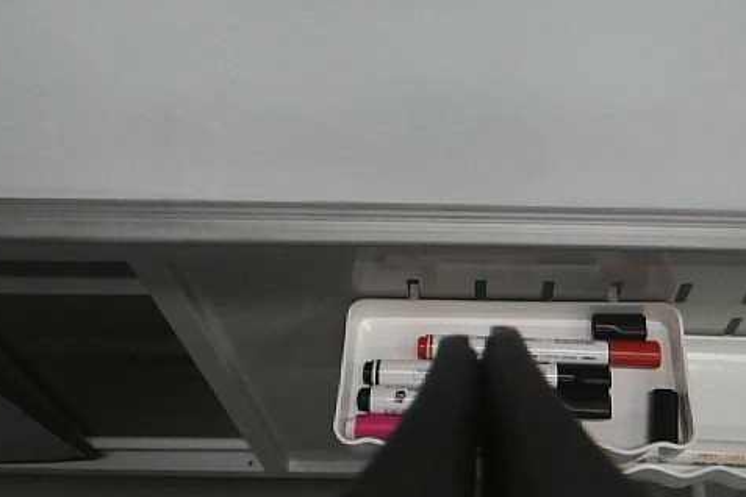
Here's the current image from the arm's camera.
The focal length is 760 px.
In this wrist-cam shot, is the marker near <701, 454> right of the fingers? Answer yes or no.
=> Yes.
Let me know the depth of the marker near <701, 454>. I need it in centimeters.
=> Roughly 42.9 cm.
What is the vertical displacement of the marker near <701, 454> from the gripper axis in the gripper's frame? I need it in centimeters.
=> Down: 22.2 cm.
